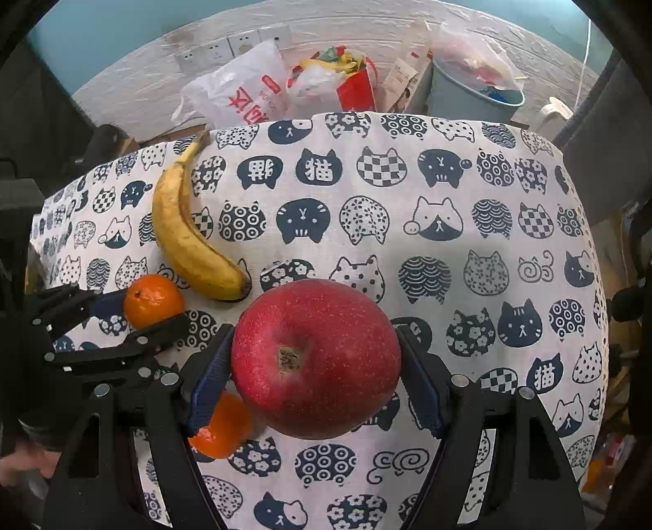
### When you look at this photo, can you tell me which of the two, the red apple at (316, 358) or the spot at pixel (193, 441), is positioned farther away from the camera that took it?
spot at pixel (193, 441)

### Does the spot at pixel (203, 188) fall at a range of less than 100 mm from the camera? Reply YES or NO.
NO

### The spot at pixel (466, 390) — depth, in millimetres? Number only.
68

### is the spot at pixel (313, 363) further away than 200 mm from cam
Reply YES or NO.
NO

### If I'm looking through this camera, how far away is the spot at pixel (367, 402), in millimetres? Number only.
79

